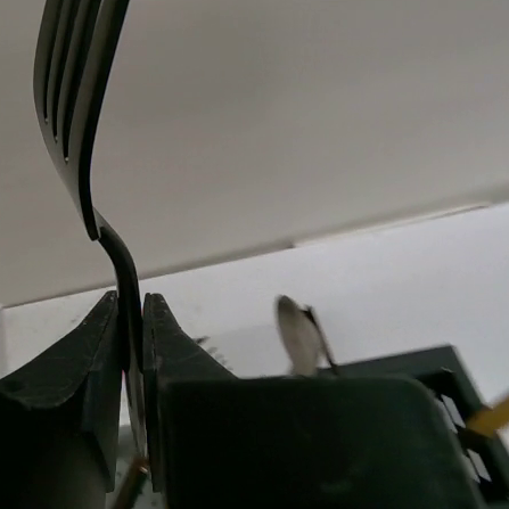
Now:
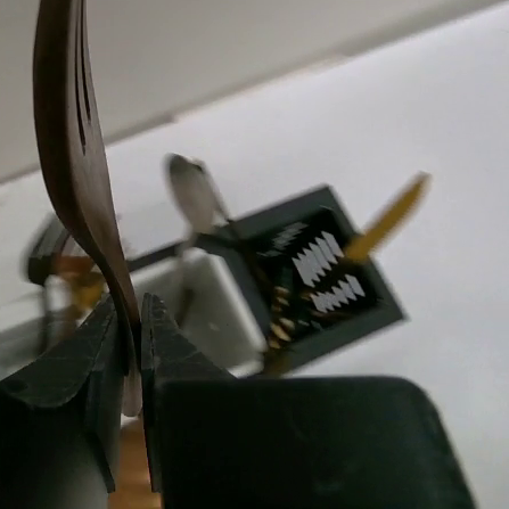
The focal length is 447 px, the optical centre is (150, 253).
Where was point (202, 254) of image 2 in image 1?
hidden
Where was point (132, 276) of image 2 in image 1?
hidden
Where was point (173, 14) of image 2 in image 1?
[304, 157]
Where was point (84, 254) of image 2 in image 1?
hidden
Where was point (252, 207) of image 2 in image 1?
[366, 347]
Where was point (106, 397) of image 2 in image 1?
on the gripper
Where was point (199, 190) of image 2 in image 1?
[306, 333]
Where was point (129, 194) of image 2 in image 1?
[239, 312]
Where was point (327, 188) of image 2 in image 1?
[450, 349]
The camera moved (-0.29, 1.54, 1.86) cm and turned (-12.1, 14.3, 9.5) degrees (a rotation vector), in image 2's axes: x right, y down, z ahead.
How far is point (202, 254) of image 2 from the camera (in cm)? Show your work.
Same point in image 1: hidden, so can't triangulate
Depth by eye ~ 29.6 cm
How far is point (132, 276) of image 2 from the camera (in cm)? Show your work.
Same point in image 1: hidden, so can't triangulate
Depth by eye ~ 29.0 cm
